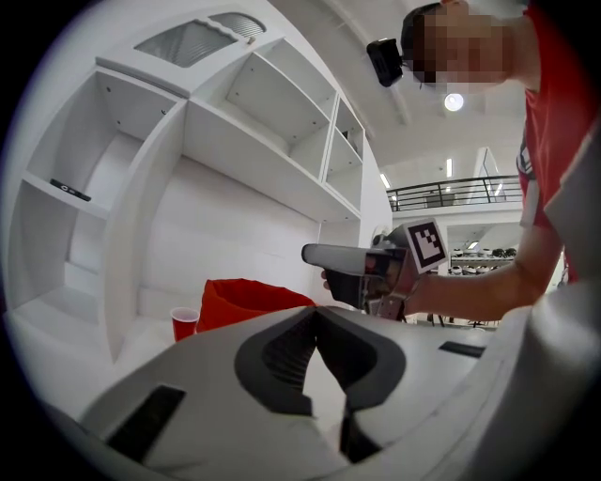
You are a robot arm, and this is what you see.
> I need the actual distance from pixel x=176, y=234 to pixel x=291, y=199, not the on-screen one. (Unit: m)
0.406 m
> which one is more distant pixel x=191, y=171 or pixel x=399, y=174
Pixel x=399, y=174
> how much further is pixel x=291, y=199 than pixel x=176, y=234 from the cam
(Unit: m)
0.208 m
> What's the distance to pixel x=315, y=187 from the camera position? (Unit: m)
0.421 m
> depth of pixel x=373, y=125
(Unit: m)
2.936 m
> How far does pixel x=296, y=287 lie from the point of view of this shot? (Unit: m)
0.653 m
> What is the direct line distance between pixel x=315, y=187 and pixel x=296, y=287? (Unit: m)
0.460 m
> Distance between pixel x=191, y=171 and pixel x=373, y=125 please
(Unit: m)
4.379 m
